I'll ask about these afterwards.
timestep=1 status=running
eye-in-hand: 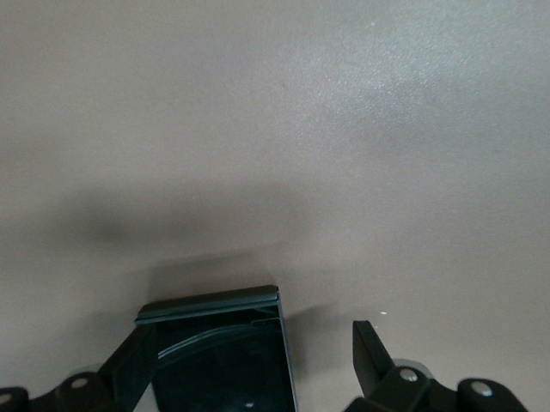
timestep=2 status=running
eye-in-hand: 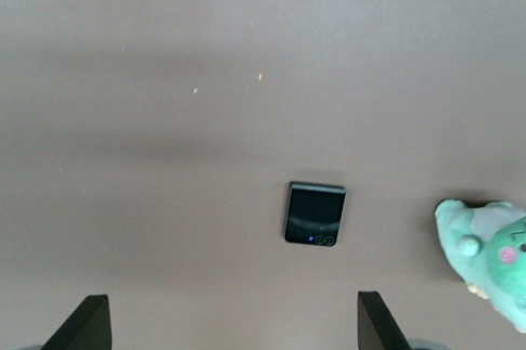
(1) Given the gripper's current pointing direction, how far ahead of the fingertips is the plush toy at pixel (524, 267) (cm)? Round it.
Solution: 23
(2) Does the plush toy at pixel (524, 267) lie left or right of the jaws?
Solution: right
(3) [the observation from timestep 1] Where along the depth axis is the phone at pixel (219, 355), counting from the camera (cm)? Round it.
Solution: 17
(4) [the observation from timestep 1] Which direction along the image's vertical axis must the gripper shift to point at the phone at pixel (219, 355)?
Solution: down
